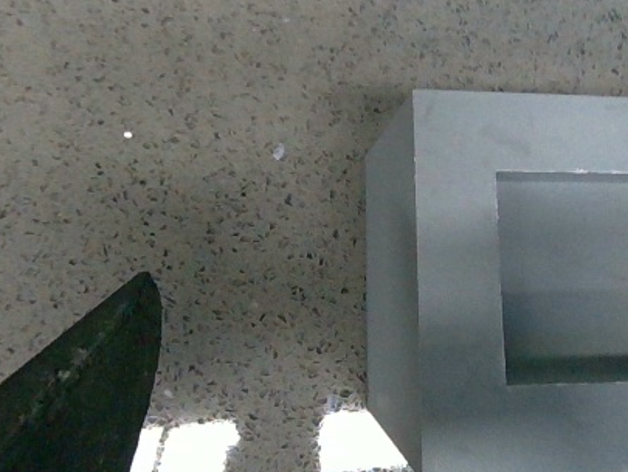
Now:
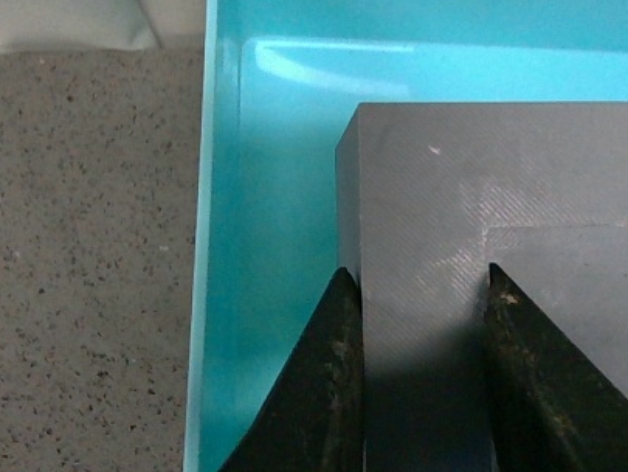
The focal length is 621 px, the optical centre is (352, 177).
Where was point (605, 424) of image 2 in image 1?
on the gripper
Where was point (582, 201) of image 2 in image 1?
moved
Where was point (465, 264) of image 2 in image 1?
moved
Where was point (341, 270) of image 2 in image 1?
on the gripper
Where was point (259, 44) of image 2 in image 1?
out of view
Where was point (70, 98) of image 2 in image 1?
out of view
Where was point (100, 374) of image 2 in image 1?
out of view
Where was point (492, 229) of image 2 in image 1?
moved
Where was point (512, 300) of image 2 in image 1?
on the gripper
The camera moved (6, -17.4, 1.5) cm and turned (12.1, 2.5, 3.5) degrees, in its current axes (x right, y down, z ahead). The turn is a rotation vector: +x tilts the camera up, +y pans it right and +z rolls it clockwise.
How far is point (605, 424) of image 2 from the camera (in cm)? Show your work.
In image 1: it moves with the camera, so can't triangulate
Depth by eye ≈ 6.6 cm
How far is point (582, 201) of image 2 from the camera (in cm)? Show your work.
In image 1: it moved, so can't triangulate
Depth by eye ≈ 9.7 cm
